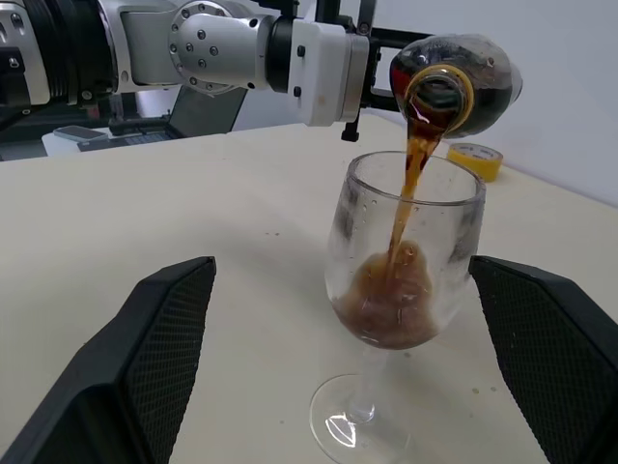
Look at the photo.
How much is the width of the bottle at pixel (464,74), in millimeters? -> 55 mm
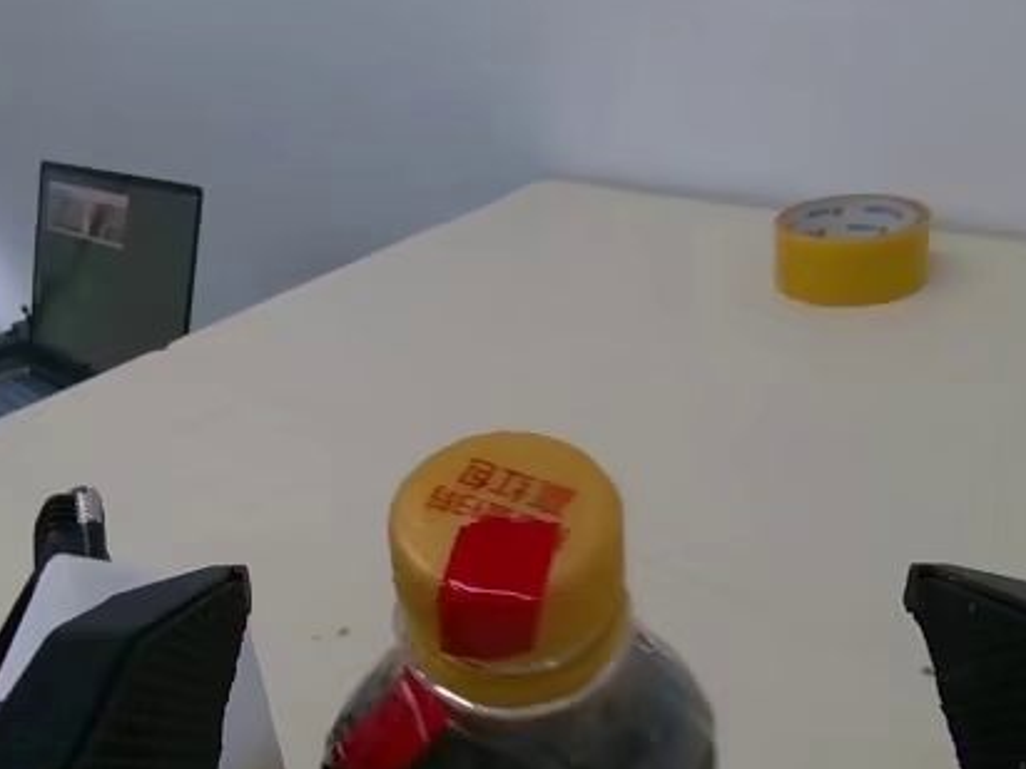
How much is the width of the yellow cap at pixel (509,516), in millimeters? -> 26 mm
